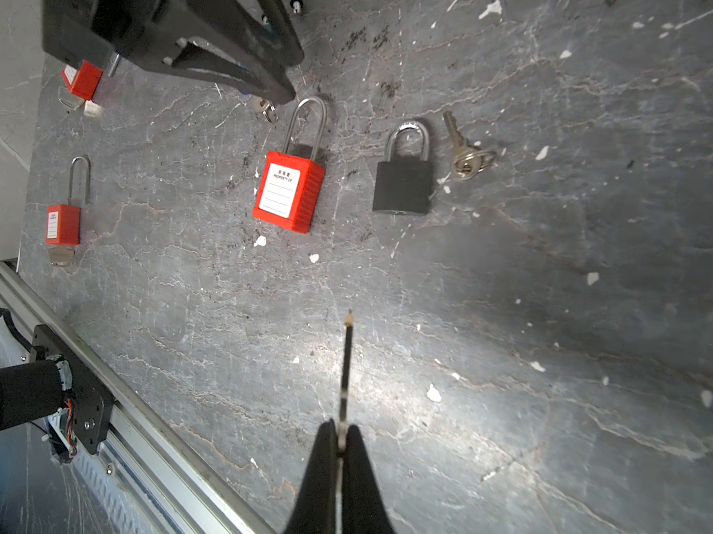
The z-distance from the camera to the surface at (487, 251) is one hundred sixty-eight millimetres.
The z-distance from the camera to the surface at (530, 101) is one hundred sixty millimetres.
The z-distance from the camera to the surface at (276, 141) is two hundred twenty-nine millimetres.
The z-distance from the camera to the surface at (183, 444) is two hundred seventy-six millimetres.
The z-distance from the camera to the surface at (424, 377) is one hundred eighty-one millimetres.
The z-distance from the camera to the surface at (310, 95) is two hundred sixteen millimetres.
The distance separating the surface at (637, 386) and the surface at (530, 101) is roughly one hundred thirty-six millimetres.
